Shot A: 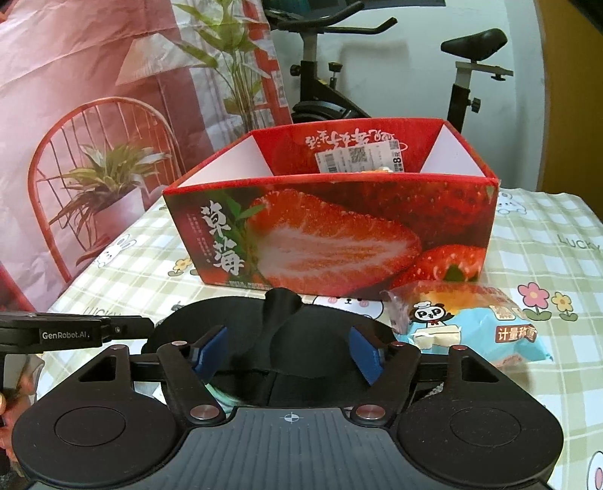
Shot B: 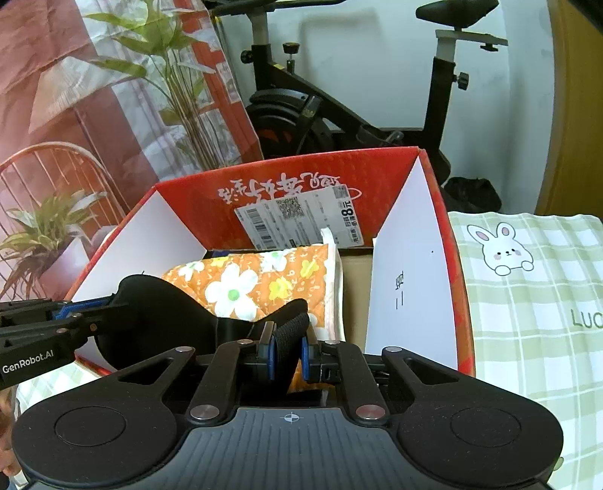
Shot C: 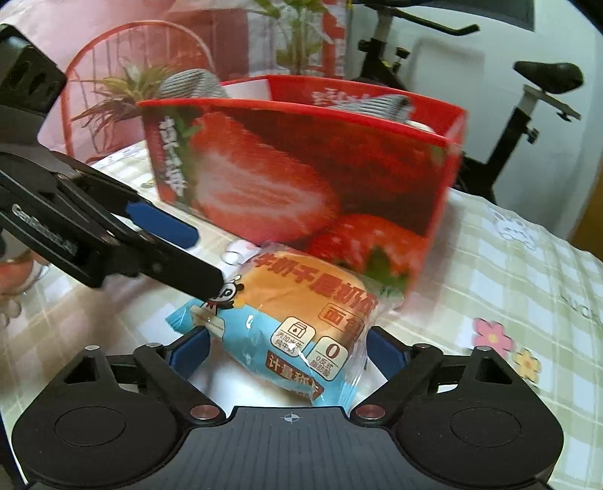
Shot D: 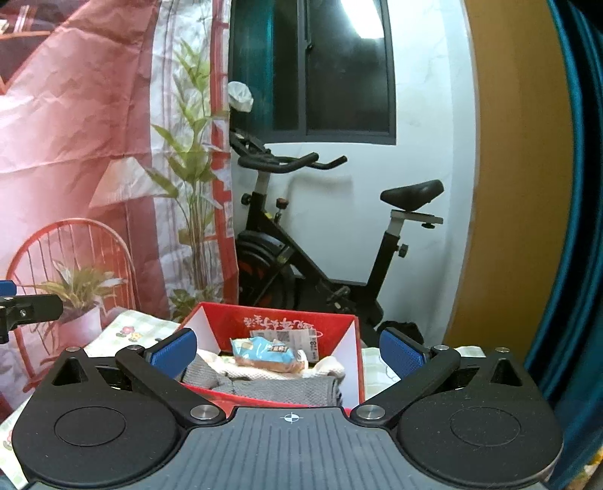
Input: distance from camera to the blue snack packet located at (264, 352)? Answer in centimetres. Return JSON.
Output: {"result_cm": 40.9}
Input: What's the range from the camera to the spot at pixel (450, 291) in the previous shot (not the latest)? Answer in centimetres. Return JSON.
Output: {"result_cm": 21.0}
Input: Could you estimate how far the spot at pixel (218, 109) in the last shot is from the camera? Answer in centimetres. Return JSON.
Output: {"result_cm": 92.9}
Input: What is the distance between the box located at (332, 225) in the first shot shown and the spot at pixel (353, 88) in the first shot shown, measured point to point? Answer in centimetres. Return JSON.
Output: {"result_cm": 120.1}
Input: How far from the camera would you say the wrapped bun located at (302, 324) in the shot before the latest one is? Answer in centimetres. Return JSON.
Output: {"result_cm": 13.3}
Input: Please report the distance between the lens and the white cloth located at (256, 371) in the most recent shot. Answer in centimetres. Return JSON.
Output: {"result_cm": 39.9}
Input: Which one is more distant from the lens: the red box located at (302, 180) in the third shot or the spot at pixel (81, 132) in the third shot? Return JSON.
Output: {"result": "spot at pixel (81, 132) in the third shot"}
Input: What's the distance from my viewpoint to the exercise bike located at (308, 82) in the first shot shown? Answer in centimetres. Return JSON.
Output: {"result_cm": 93.8}
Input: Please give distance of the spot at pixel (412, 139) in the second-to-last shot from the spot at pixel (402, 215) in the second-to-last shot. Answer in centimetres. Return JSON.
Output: {"result_cm": 4.5}
